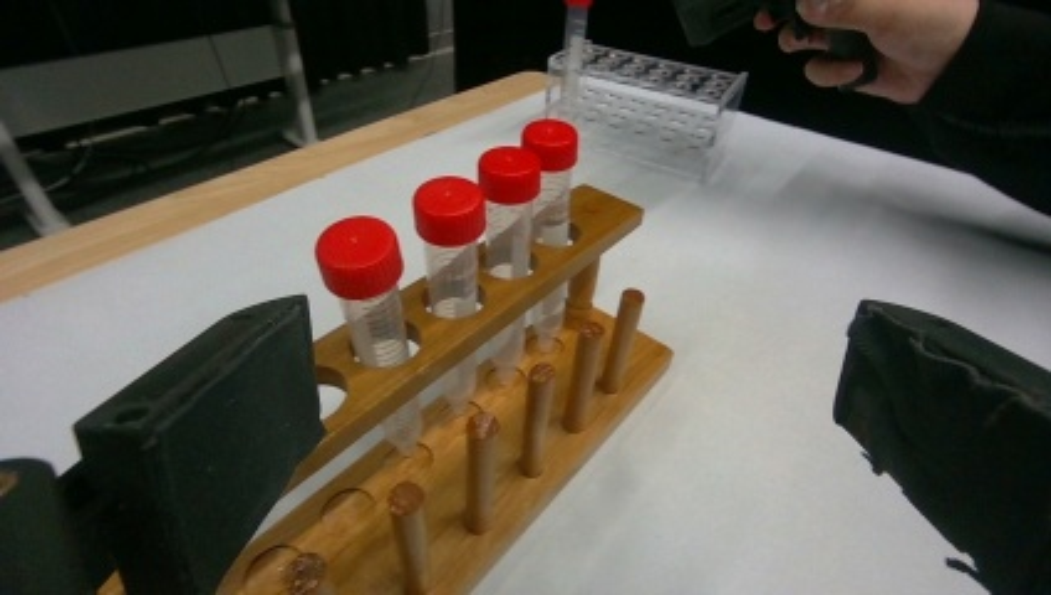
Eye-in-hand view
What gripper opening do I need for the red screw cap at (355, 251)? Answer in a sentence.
It measures about 20mm.
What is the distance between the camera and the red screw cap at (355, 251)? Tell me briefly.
Estimated at 136mm.
